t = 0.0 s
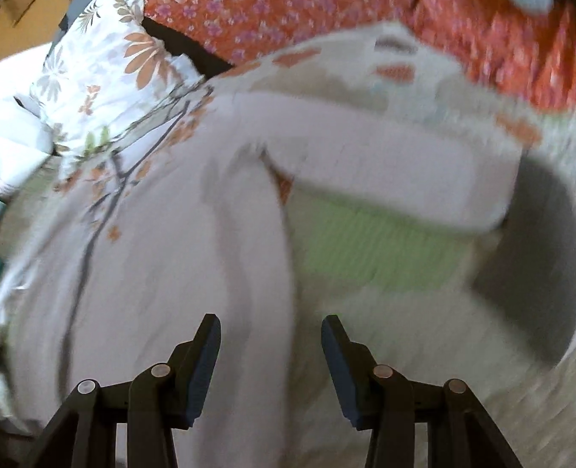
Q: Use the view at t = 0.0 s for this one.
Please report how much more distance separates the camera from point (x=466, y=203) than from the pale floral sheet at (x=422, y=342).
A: 3.9 centimeters
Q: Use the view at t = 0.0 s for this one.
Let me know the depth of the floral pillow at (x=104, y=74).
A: 37.8 centimeters
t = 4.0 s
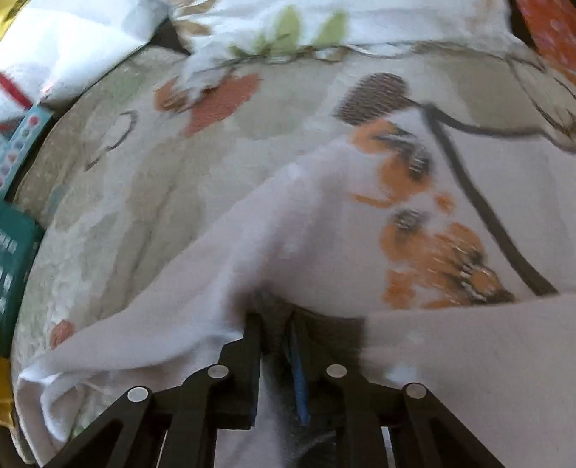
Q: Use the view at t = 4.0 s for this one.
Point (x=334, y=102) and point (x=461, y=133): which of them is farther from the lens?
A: point (x=334, y=102)
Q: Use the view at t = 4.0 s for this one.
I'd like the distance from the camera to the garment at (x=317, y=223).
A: 13.9 centimeters
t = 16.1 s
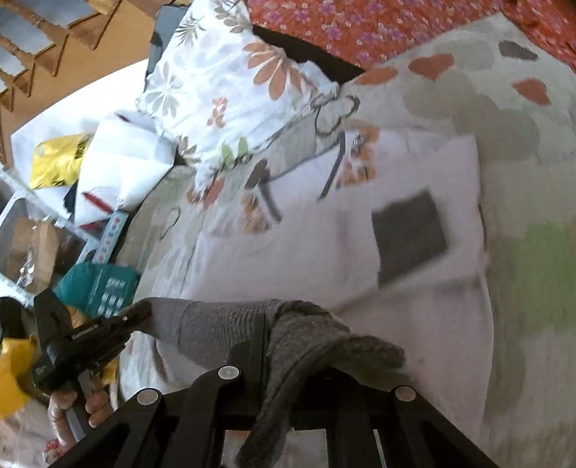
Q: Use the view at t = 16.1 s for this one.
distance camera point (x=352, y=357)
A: 8.6 centimeters
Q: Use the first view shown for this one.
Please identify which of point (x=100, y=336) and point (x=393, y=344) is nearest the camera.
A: point (x=393, y=344)
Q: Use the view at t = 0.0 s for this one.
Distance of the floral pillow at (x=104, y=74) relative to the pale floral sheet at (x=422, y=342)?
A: 66.5 centimeters
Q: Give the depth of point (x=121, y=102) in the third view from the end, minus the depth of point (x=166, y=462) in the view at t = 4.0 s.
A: 38.3 centimeters
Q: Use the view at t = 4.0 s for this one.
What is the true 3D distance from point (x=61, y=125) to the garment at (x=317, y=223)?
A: 54.0 centimeters
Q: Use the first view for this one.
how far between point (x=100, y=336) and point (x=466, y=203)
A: 30.2 centimeters
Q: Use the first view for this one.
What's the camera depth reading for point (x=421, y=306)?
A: 12.2 centimeters
